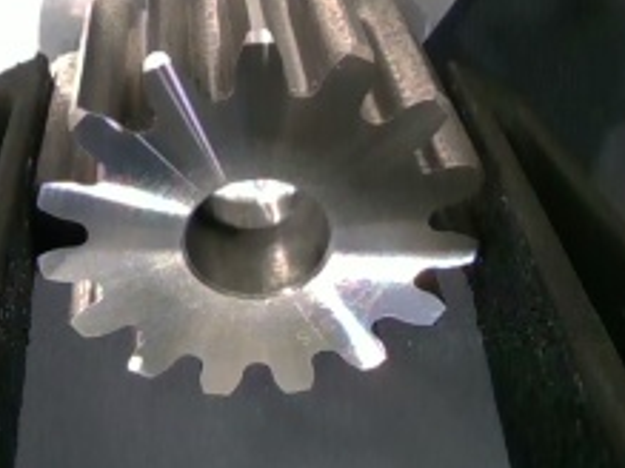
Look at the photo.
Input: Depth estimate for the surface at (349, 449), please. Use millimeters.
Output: 205
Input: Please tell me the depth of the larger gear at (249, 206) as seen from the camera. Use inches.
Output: 4.5
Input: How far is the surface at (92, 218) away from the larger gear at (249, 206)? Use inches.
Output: 0.8
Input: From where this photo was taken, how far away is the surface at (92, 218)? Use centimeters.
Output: 10.1
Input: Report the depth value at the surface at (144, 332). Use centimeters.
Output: 11.2
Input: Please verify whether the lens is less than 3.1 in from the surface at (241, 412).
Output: No.
